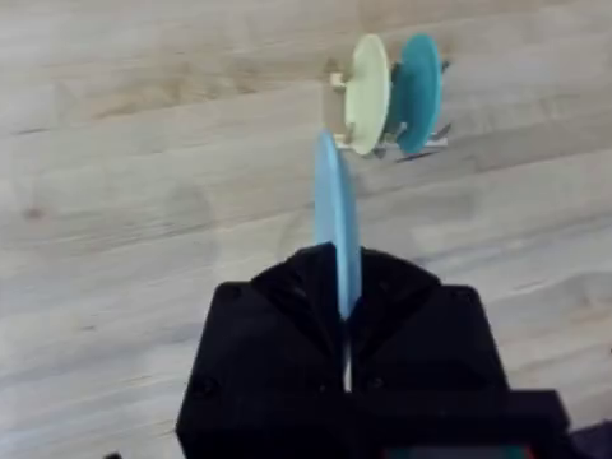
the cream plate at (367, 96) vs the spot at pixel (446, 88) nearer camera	the cream plate at (367, 96)
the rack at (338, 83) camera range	50.2 centimetres
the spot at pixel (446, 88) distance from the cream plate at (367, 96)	13.5 centimetres
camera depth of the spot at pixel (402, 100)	47.9 centimetres
